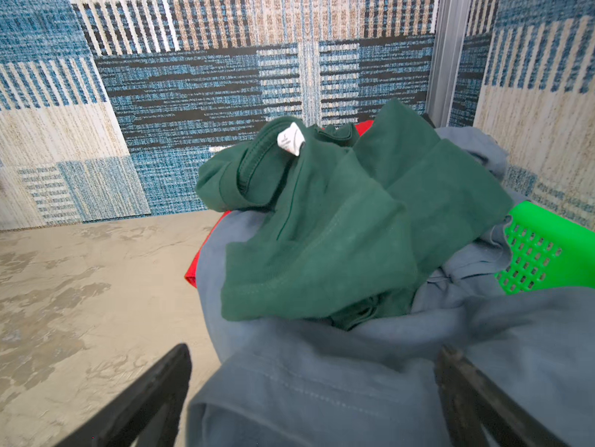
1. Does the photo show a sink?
No.
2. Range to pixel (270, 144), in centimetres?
19.7 centimeters.
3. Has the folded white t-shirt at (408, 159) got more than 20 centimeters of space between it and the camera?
Can't see any folded white t-shirt.
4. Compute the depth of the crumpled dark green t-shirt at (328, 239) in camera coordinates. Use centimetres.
12.0 centimeters.
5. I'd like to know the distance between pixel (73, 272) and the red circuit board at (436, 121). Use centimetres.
No red circuit board in view.
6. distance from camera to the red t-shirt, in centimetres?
19.2 centimeters.
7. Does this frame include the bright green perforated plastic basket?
Yes.
